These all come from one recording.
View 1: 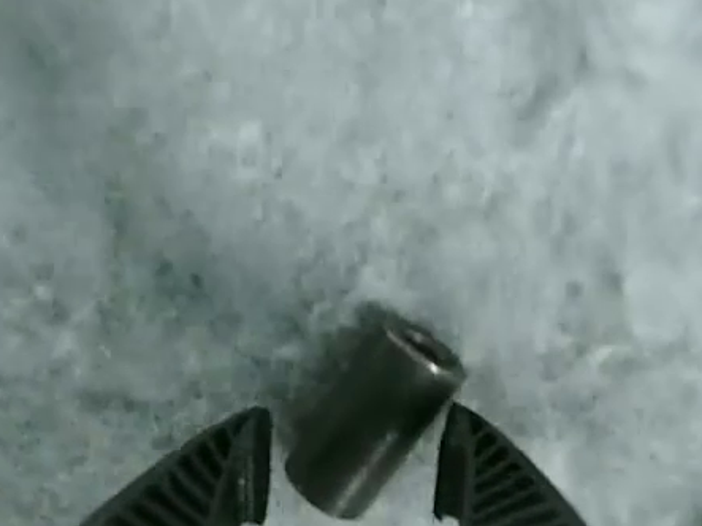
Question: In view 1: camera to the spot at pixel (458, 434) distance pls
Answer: Approx. 0.116 m.

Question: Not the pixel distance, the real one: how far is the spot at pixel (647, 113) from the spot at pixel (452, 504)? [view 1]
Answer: Approx. 0.073 m.

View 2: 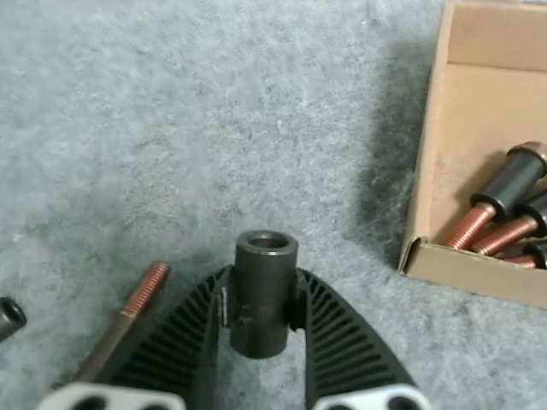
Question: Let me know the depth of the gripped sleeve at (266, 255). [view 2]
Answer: Approx. 0.118 m.

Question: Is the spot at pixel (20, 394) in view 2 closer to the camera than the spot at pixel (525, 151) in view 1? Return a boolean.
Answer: False

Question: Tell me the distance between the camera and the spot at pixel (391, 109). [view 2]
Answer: Approx. 0.224 m.

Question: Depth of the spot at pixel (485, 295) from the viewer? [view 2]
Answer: Approx. 0.163 m.

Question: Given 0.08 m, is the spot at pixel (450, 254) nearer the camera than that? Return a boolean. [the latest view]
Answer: False

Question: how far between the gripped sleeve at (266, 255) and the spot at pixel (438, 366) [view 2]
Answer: Approx. 0.087 m.

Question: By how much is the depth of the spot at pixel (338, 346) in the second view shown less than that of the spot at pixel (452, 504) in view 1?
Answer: 0.021 m.

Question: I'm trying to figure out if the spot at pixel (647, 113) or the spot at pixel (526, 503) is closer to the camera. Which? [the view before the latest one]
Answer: The spot at pixel (526, 503).

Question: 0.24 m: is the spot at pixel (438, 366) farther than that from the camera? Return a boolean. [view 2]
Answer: False

